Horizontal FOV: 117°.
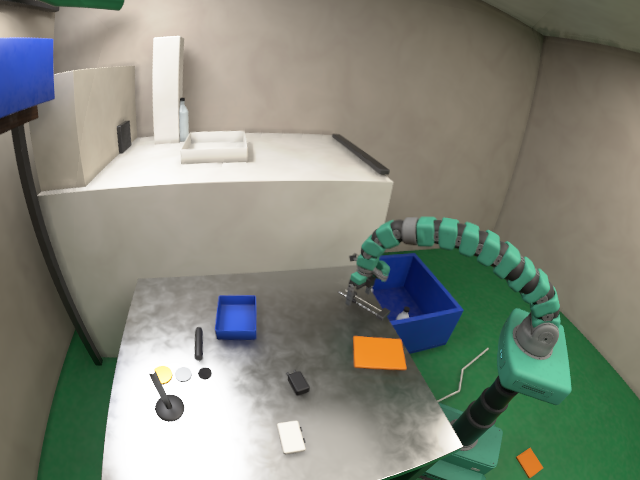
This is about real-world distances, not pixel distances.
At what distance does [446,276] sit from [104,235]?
289.1cm

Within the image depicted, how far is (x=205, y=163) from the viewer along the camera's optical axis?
1.538 meters

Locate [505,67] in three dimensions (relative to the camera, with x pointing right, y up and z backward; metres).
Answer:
(1.867, 1.736, -2.434)

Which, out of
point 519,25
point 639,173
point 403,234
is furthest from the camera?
point 519,25

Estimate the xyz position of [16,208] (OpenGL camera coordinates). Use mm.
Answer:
(-1705, 177, -1164)

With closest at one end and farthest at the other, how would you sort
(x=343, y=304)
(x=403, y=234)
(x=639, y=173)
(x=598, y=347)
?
(x=403, y=234) < (x=343, y=304) < (x=639, y=173) < (x=598, y=347)

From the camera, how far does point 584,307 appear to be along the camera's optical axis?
2277 mm

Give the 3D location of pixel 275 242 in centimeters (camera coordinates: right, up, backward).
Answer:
(-22.5, -1.3, -157.3)

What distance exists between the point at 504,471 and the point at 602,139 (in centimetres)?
286.0

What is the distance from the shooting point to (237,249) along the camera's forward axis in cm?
153.4

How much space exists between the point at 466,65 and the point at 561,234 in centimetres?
194.2

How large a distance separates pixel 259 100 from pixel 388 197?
49.29 inches

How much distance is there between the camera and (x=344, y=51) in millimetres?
2080

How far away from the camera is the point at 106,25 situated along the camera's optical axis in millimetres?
1476

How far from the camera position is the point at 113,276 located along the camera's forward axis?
1405 millimetres

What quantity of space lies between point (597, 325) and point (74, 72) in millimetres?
4214

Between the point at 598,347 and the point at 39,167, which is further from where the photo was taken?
the point at 598,347

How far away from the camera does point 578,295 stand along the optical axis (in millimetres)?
2359

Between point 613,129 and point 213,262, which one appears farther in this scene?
point 613,129

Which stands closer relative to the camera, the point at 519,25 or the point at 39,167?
the point at 39,167

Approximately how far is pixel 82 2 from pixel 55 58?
71.2 centimetres

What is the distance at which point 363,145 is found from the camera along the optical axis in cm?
254.2

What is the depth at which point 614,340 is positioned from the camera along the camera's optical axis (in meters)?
1.893
